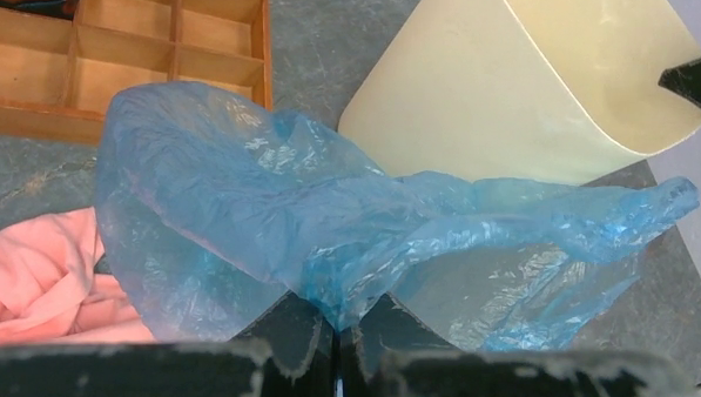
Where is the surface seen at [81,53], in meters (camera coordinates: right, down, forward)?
(-0.243, -0.131, 0.450)

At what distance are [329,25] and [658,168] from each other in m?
0.587

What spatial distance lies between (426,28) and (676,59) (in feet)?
0.705

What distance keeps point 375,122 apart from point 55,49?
0.953 ft

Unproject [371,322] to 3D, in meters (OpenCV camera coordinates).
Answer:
(0.004, 0.021, 0.088)

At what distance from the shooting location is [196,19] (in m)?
0.526

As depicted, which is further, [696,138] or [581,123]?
[696,138]

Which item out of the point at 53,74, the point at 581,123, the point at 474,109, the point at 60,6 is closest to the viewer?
the point at 581,123

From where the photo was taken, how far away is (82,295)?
1.166 ft

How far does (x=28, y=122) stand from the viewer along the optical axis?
15.54 inches

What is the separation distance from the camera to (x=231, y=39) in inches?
21.04

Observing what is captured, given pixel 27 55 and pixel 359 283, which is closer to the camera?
pixel 359 283

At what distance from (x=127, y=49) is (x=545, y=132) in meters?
0.365

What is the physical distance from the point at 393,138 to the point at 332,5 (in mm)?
271

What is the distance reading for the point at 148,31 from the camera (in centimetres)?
49.5

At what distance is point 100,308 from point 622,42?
480mm

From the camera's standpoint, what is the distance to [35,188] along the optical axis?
0.403 meters

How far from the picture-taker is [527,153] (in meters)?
0.356

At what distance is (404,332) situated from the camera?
83mm

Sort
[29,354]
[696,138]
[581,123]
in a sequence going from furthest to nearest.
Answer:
[696,138]
[581,123]
[29,354]

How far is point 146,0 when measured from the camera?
50.6cm

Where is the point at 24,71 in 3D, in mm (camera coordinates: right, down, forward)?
(-281, -110, 428)

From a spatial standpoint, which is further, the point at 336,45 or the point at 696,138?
the point at 696,138
